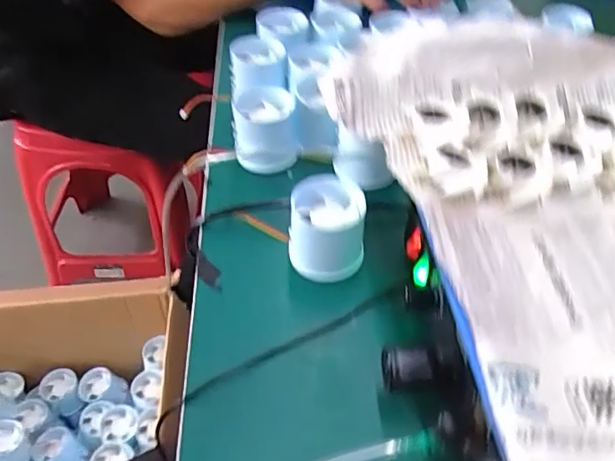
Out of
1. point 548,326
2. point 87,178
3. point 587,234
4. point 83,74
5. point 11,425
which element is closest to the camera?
point 548,326

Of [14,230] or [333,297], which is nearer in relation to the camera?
[333,297]

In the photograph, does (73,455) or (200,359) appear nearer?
(200,359)

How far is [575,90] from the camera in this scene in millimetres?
375

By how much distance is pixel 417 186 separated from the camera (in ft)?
1.021

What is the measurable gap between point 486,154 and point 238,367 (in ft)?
0.669

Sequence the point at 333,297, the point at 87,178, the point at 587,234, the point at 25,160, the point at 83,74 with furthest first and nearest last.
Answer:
the point at 87,178, the point at 25,160, the point at 83,74, the point at 333,297, the point at 587,234

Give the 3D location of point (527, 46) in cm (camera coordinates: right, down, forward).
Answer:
(15.8, -13.2, 37.9)

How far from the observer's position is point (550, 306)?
0.266 meters

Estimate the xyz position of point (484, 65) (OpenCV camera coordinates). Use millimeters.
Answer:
(127, -118, 378)

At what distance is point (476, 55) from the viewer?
381 millimetres

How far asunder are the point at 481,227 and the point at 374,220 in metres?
0.139

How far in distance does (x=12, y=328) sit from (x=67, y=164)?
0.366m

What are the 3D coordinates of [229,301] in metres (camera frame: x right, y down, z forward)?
(-0.055, 0.051, 0.380)

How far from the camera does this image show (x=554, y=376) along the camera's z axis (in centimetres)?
23.5

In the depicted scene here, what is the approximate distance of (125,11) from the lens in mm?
715

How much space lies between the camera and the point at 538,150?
13.11 inches

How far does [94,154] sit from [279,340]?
80.1 centimetres

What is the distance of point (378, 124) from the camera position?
1.276ft

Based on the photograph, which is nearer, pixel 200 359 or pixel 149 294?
pixel 200 359

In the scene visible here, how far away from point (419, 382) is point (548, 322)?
3.04 inches

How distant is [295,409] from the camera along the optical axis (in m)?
0.342

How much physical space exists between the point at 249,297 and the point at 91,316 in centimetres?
50.4
